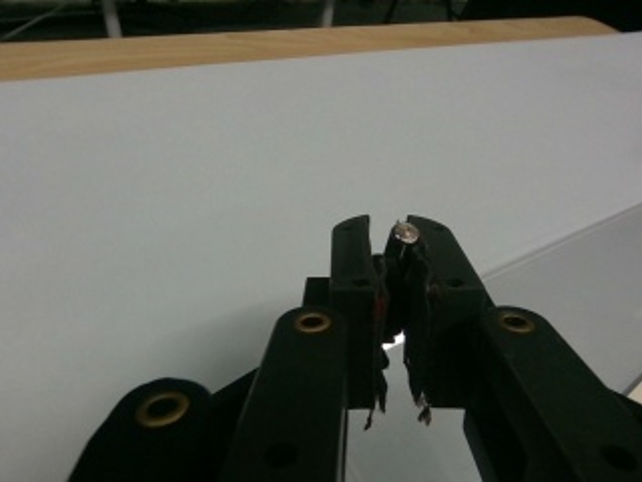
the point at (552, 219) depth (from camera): 8 inches
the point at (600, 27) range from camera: 20 inches
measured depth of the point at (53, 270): 6 inches
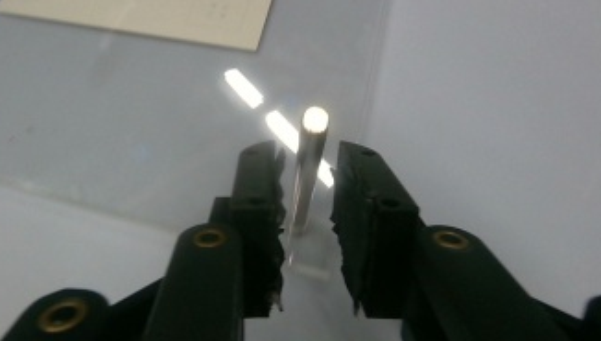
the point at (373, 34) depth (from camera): 8 inches
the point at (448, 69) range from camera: 7 inches
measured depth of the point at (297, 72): 7 inches
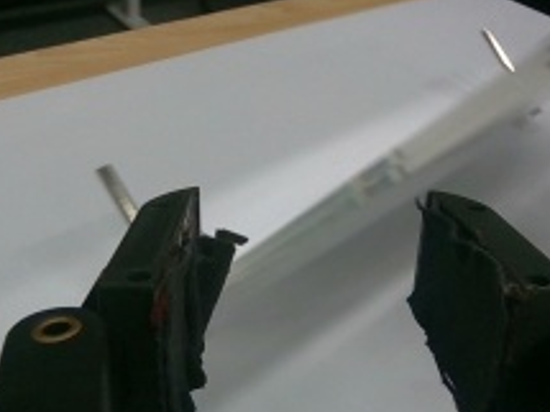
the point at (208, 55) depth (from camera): 17 inches
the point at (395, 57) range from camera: 18 inches
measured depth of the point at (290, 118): 14 inches
